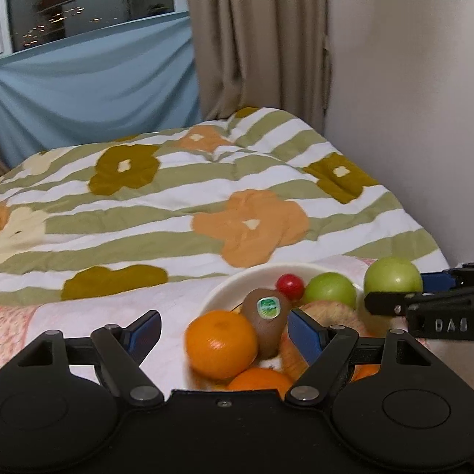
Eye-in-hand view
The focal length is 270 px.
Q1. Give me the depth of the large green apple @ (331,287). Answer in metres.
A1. Around 0.237 m

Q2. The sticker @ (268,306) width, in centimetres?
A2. Around 2.1 cm

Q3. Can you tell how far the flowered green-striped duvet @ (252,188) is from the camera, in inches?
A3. Around 29.0 in

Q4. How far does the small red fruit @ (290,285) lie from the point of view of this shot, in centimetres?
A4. Around 26.4 cm

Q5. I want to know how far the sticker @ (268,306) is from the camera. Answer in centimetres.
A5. Around 23.7 cm

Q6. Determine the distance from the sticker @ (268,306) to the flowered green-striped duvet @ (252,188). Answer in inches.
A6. Around 21.6 in

